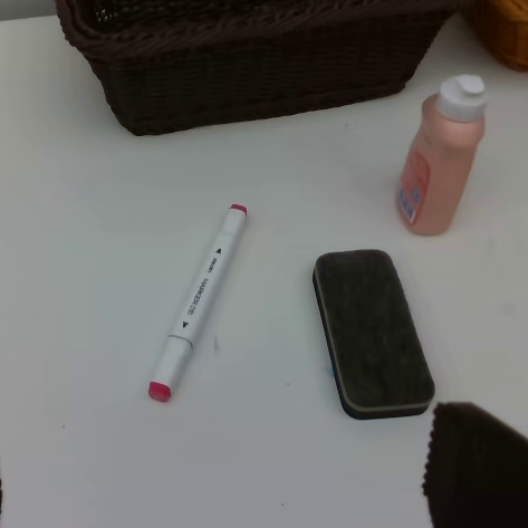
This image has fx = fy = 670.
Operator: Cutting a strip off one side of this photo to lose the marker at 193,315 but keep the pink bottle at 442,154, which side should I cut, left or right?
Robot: left
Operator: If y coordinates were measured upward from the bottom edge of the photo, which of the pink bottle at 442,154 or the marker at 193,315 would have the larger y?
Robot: the pink bottle
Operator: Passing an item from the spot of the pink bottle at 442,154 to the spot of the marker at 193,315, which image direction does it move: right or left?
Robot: left
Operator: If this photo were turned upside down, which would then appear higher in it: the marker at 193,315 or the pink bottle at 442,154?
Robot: the marker
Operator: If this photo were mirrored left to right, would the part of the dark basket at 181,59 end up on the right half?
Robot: yes
